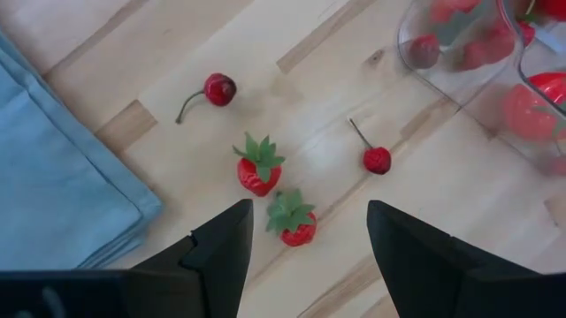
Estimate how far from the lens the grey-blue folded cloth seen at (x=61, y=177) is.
Somewhere near 7.6 in.
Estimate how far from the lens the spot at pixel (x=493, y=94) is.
Somewhere near 10.0 in.
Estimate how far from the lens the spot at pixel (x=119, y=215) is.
Somewhere near 7.9 in.
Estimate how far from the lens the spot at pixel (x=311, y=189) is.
Somewhere near 9.3 in.
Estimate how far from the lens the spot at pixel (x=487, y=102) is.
Somewhere near 10.0 in.
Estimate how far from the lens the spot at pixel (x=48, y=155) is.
Somewhere near 7.5 in.
